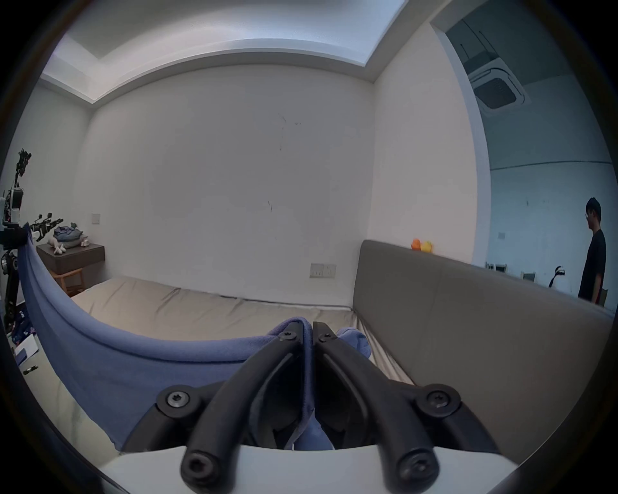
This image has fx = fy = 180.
### is the surface at column 337, row 348 nearer to camera compared to the surface at column 328, row 213
Yes.

### please estimate depth for the surface at column 426, row 362
Report lengths in centimeters.
46.1 centimetres.

### Along the viewing direction, how far away is the surface at column 245, row 238, in centimeters?
113.1 centimetres.

### From this vantage point, how far off is the surface at column 443, row 257, in centimeters?
51.6 centimetres.

### Give me the range from the camera to the surface at column 372, row 242. Report lengths in centimeters.
106.1 centimetres.

